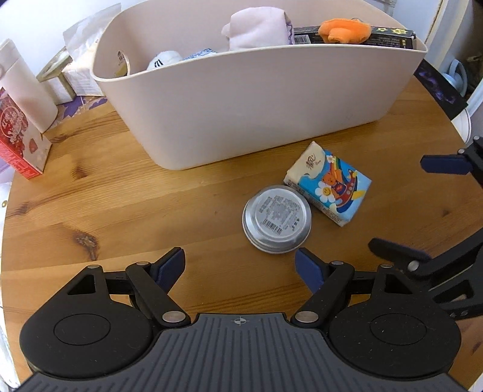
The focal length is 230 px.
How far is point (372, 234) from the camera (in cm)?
17.9
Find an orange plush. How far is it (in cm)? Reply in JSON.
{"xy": [344, 30], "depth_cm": 13.5}
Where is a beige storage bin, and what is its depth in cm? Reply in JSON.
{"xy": [241, 102], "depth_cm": 13.9}
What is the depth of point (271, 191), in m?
0.178
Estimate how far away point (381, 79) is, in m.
0.140
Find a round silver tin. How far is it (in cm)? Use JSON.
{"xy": [276, 218], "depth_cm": 17.0}
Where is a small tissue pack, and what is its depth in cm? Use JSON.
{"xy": [328, 184], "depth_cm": 17.6}
